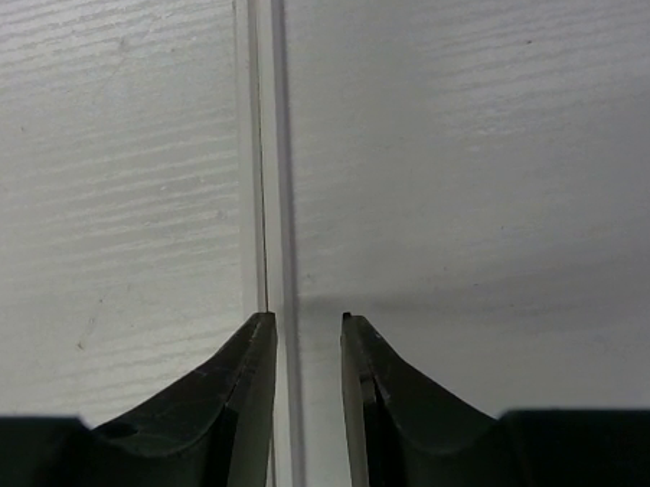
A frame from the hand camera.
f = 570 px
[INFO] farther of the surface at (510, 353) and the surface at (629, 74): The surface at (510, 353).
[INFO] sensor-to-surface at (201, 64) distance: 14.5 centimeters.
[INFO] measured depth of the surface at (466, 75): 14.0 centimeters.
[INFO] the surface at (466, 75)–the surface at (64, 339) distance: 13.9 centimeters.
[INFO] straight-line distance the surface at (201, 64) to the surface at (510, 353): 11.5 centimeters.
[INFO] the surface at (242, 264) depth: 16.0 centimeters.
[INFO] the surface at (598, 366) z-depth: 15.9 centimeters.
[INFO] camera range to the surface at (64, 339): 17.2 centimeters.
